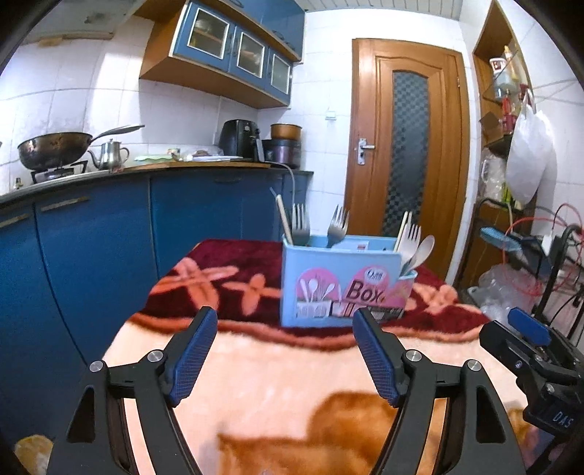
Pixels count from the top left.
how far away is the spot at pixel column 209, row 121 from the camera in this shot 123.7 cm
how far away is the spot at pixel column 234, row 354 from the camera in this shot 21.8 cm
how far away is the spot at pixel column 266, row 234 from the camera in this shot 127.0 cm
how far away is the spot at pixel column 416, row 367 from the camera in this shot 6.4 cm
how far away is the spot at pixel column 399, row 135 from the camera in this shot 119.7 cm
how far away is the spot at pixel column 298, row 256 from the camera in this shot 24.9 cm
